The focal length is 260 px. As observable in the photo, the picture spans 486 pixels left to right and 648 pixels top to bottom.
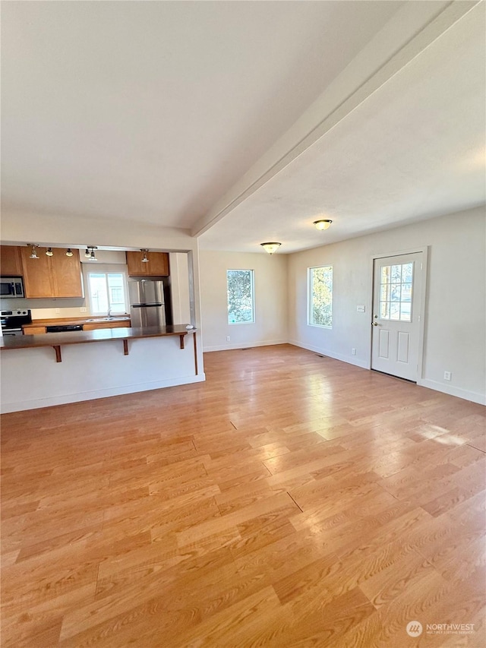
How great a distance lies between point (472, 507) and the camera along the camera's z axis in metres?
1.76

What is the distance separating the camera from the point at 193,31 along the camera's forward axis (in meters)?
1.03

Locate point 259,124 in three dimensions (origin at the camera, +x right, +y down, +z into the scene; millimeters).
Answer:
(100, -1223, 1612)

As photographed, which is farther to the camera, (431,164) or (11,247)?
(11,247)

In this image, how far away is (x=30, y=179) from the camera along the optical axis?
227 cm

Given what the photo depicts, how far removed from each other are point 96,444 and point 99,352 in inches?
58.7

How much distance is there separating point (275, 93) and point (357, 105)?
421mm

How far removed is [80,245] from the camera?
353 cm

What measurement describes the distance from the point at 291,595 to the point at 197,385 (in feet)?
10.3

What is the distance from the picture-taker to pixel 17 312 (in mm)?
4965

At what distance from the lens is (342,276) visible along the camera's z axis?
17.6ft

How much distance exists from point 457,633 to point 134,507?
1807 mm

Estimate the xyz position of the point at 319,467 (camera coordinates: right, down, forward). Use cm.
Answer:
(63, 119, 218)

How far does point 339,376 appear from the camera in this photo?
4516 mm

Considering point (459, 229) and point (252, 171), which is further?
point (459, 229)

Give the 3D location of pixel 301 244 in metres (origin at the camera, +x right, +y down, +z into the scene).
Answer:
(1.22, -1.68, 5.53)

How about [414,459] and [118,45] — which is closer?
[118,45]

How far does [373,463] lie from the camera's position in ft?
7.27

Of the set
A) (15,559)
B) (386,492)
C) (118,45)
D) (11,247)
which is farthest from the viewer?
(11,247)

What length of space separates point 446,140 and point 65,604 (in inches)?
136

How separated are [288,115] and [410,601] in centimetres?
259

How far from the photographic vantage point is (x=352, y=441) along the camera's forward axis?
2529mm

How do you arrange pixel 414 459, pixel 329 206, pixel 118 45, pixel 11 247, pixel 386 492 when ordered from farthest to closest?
pixel 11 247 → pixel 329 206 → pixel 414 459 → pixel 386 492 → pixel 118 45
